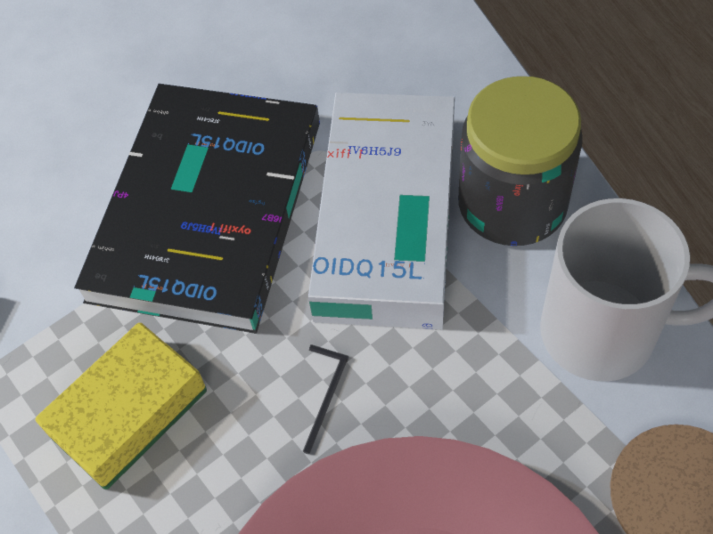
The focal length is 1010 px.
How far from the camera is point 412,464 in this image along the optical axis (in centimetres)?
64.0

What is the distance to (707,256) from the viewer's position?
1.68 metres

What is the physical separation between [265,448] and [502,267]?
0.21 meters

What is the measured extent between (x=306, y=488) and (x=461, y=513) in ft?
0.32

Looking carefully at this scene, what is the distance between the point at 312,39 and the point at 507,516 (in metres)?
0.44

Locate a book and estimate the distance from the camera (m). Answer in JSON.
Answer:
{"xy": [201, 208], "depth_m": 0.743}

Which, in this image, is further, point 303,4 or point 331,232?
point 303,4

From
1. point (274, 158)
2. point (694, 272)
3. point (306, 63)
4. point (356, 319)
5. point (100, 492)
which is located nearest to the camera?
point (694, 272)

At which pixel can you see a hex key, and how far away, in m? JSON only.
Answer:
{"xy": [328, 394], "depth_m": 0.682}

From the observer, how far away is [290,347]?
0.71 m

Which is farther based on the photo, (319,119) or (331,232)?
(319,119)

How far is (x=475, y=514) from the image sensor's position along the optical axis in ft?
2.07

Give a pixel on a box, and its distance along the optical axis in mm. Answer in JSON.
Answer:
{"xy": [384, 212], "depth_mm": 714}

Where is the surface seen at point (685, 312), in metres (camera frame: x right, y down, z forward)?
(0.219, 0.030, 0.670)

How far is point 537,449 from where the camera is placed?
2.160ft

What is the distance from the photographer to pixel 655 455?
64.8cm

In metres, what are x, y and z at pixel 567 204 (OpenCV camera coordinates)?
(0.151, -0.045, 0.722)

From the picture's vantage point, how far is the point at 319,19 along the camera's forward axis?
866 millimetres

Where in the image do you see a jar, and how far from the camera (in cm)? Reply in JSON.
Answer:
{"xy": [519, 160], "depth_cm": 65.2}

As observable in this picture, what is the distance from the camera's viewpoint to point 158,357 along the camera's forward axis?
0.67m

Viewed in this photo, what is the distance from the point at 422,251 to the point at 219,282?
144mm
